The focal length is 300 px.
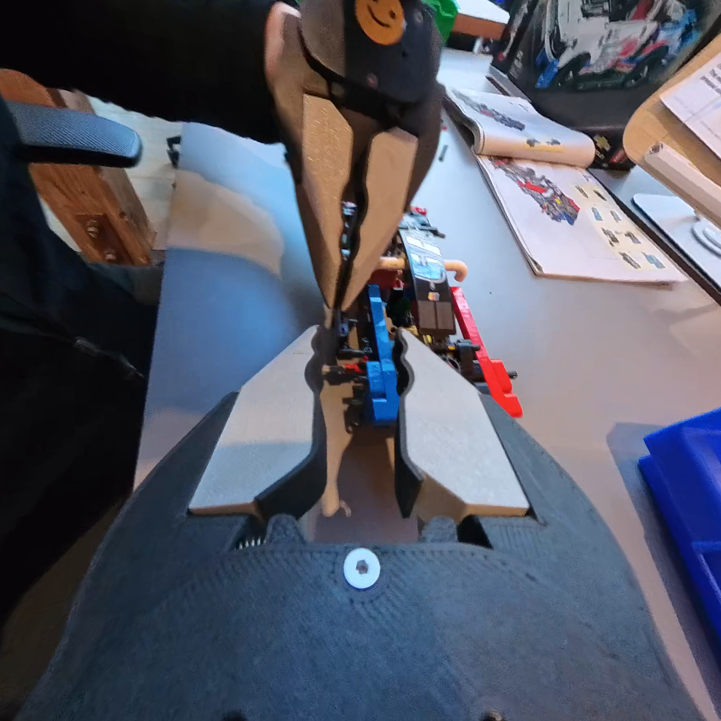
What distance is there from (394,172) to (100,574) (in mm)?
190

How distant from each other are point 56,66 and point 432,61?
0.986 ft

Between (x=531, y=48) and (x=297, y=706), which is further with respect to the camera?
(x=531, y=48)

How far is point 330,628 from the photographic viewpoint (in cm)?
4.3

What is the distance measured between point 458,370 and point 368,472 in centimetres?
8.4

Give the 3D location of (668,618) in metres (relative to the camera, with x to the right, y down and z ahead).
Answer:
(0.177, 0.148, 0.174)

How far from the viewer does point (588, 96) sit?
517mm

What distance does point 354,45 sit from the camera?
147mm

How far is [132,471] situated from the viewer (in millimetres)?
252

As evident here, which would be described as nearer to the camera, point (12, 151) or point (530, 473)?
point (530, 473)

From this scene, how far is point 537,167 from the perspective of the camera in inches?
17.81

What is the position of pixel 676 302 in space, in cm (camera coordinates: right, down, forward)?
(35.4, -6.5, 33.9)

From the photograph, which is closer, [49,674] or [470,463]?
[49,674]

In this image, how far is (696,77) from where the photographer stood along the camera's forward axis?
358mm

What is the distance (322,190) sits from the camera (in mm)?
155

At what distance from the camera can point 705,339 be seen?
312 millimetres

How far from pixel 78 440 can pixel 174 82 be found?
0.274 meters
